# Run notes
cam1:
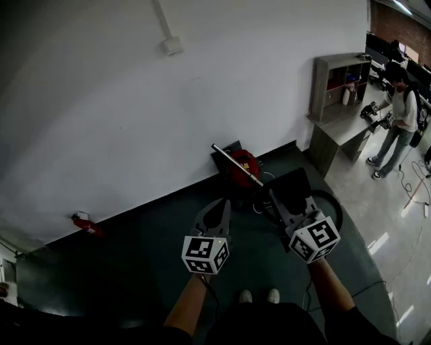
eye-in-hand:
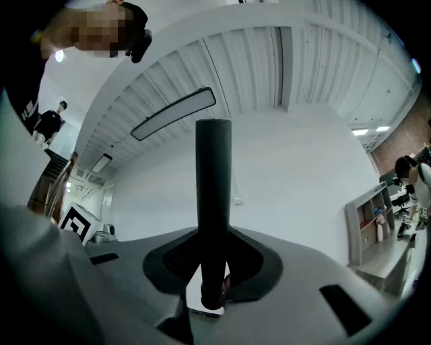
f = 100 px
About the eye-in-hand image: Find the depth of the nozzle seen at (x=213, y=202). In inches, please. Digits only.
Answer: 3.3
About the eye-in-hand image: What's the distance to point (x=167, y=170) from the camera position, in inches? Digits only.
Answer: 55.5
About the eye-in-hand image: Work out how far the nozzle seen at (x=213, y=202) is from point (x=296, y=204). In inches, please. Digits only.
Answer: 40.6
